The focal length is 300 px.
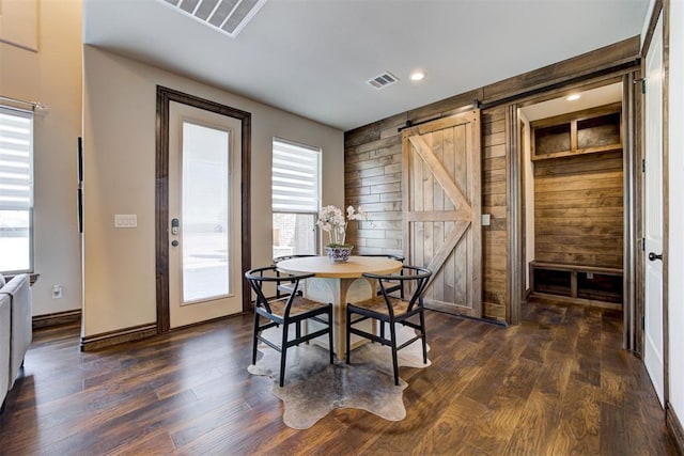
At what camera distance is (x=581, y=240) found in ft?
13.6

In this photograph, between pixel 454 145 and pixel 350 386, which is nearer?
pixel 350 386

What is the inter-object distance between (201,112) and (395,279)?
9.07 feet

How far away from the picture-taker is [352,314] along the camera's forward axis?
2568mm

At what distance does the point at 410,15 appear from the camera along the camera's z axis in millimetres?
2199

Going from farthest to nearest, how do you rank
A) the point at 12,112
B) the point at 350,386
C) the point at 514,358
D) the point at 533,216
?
the point at 533,216 > the point at 12,112 > the point at 514,358 > the point at 350,386

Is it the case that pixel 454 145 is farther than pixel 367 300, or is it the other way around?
pixel 454 145

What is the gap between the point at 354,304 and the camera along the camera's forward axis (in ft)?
7.55

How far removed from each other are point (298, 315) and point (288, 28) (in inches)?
86.7

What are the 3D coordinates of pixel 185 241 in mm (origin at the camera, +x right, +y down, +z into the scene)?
(-1651, 147, 3146)

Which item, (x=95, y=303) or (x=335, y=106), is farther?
(x=335, y=106)

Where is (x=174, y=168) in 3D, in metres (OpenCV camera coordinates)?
(-1.71, -0.61, 3.06)

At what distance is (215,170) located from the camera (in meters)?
3.37

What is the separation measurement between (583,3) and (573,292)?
3.47 m

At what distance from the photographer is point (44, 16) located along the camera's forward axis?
3131 millimetres

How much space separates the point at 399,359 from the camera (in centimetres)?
238

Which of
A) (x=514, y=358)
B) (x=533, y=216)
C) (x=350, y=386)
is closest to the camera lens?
(x=350, y=386)

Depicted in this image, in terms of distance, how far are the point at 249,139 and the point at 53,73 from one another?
2.09m

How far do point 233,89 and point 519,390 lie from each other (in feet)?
12.5

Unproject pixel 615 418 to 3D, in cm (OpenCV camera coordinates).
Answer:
(152, 106, 166)

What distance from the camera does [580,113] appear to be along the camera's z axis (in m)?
3.95

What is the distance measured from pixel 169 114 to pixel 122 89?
0.41 m

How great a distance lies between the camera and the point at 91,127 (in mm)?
2602
